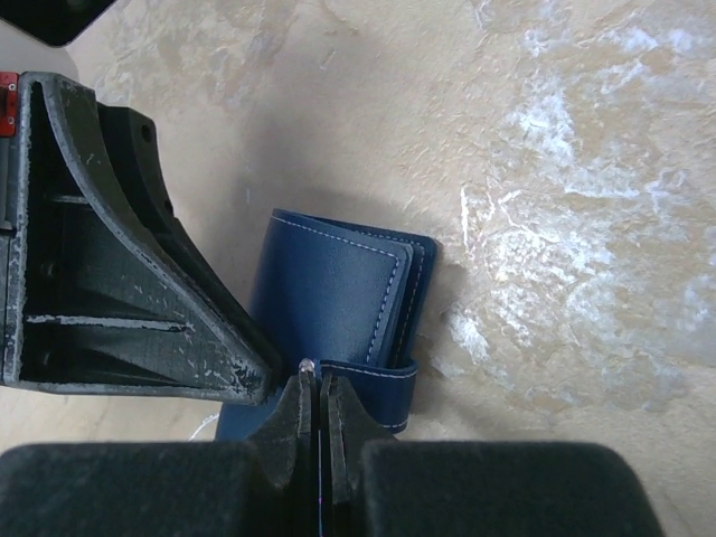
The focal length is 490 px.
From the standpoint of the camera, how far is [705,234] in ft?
0.427

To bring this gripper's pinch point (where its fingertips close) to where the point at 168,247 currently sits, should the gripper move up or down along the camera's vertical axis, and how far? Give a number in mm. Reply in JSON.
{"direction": "up", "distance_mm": 36}

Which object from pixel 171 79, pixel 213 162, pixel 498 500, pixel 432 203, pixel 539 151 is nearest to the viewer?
pixel 498 500

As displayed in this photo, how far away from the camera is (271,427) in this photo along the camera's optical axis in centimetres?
9.3

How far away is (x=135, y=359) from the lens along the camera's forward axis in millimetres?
161

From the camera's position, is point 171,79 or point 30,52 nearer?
point 30,52

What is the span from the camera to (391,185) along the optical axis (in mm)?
189

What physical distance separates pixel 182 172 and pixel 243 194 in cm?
5.7

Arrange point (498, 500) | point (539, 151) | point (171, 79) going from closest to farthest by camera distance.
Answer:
point (498, 500) → point (539, 151) → point (171, 79)

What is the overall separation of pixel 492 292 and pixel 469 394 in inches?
1.35

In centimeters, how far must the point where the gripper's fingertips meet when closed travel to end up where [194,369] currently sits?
4.7

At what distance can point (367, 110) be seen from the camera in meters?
0.200

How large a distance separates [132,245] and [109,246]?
14 mm

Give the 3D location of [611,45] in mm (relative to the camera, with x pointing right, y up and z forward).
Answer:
(75, 66, 149)

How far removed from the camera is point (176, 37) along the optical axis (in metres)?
0.296

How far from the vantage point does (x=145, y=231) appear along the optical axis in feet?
0.522

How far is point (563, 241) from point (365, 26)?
125 mm

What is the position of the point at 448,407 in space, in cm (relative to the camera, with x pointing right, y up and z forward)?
(3.0, -4.7, 16.5)

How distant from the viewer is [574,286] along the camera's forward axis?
0.147 meters

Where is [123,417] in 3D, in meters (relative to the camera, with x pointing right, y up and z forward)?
(-0.141, -0.090, 0.282)

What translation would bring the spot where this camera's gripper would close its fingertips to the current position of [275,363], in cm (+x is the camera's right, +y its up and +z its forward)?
(-1.8, -0.5, 2.0)

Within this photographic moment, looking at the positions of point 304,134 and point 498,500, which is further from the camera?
point 304,134

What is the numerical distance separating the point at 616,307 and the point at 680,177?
38mm

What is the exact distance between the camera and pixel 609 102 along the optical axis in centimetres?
14.7

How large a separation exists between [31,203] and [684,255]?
18.9 cm

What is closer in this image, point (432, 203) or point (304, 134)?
point (432, 203)

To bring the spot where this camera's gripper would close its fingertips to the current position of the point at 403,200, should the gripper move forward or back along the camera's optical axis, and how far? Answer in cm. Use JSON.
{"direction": "forward", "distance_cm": 3.8}
